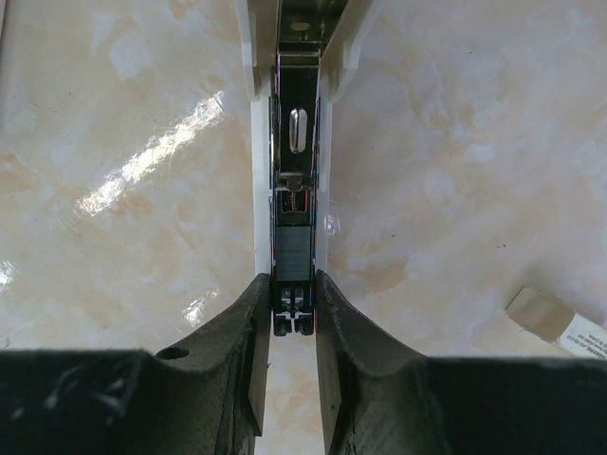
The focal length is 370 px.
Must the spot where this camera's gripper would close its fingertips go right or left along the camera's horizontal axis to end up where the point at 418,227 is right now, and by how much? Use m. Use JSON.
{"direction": "right", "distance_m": 0.054}

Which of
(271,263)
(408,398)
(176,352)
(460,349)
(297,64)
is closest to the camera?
(408,398)

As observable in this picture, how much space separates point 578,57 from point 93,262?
21.5 cm

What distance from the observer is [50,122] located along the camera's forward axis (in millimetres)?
138

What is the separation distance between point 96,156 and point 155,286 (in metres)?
0.06

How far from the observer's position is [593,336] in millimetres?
150

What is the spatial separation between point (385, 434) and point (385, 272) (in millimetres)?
122

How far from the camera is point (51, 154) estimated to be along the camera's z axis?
0.14 meters

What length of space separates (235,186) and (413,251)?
0.08 m

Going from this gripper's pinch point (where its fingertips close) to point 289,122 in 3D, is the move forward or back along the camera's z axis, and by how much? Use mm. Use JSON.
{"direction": "back", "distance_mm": 37}

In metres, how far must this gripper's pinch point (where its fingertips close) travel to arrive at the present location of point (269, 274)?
0.01

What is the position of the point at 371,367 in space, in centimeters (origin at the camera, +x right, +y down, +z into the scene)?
(1.1, 2.3, 6.3)

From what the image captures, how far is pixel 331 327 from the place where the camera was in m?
0.09

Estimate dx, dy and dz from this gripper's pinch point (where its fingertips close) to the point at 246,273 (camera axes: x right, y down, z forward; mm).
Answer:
(-21, -2, 12)

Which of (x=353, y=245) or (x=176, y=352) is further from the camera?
(x=353, y=245)

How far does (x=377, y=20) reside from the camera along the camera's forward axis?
13.8 cm

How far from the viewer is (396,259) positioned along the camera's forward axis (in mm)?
166

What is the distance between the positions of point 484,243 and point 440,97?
68 millimetres

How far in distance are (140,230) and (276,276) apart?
0.202ft

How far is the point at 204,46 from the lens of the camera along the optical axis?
0.14 meters

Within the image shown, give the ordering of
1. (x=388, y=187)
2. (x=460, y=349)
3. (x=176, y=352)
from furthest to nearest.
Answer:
(x=460, y=349), (x=388, y=187), (x=176, y=352)

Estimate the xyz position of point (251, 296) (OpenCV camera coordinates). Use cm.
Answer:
(-1.6, 2.0, 11.4)

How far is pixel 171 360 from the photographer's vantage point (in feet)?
0.22

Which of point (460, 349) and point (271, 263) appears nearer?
point (271, 263)

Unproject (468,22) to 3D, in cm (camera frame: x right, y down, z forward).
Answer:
(6.3, -8.0, 14.1)

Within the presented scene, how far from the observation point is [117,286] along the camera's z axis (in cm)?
15.8
